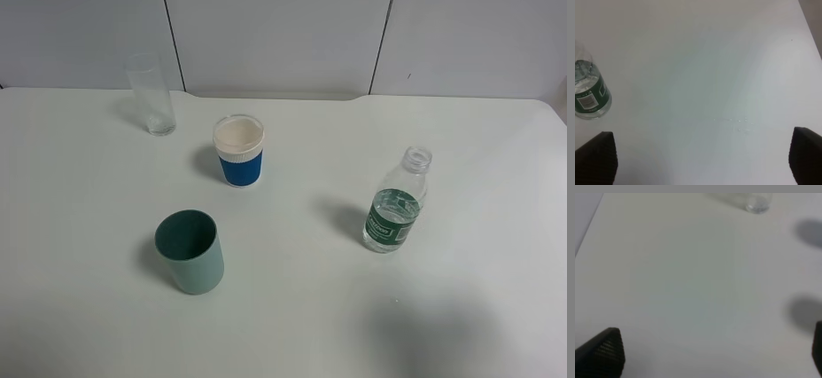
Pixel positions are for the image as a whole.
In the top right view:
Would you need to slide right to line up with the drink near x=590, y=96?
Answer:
no
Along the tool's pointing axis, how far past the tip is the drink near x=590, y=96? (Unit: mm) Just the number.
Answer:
202
